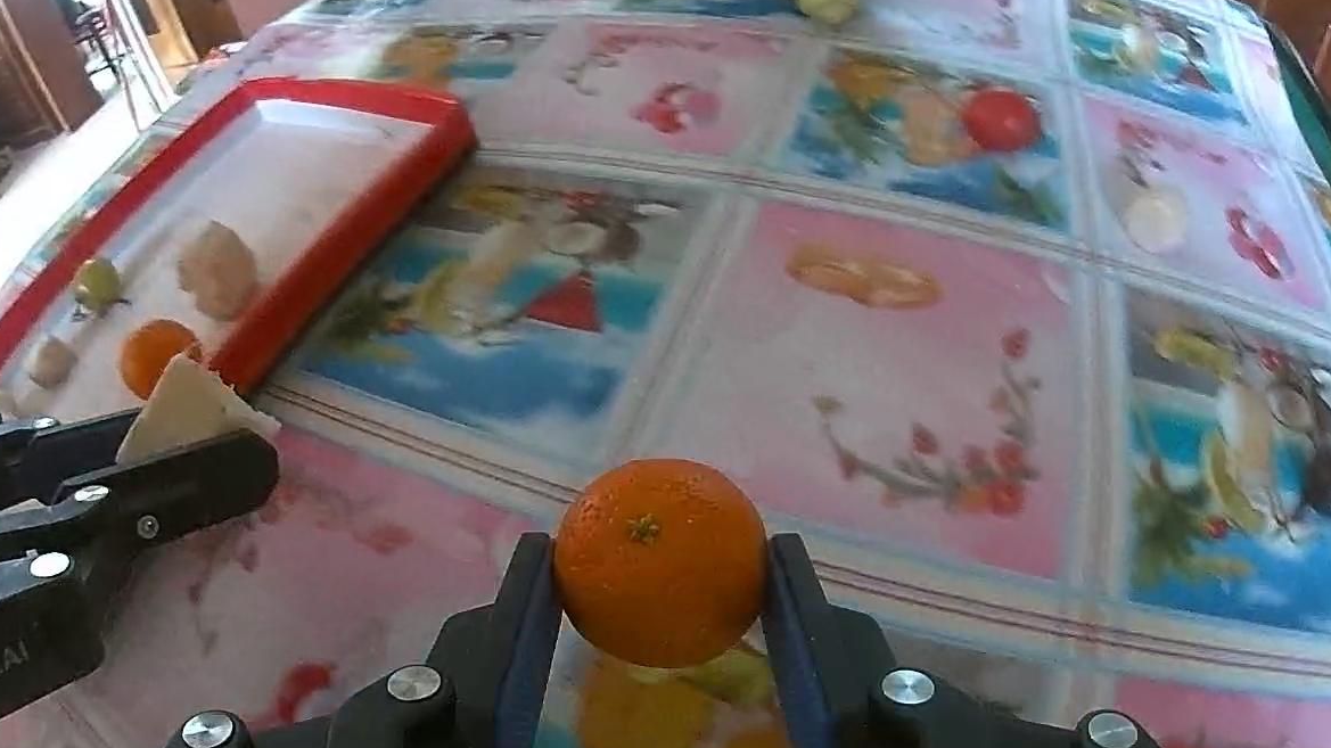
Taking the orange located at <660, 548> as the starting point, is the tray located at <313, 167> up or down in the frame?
up
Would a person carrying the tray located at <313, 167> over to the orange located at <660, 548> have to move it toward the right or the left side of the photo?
right
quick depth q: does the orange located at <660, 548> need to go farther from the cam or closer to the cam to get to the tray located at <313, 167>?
farther
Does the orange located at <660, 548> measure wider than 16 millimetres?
Yes.
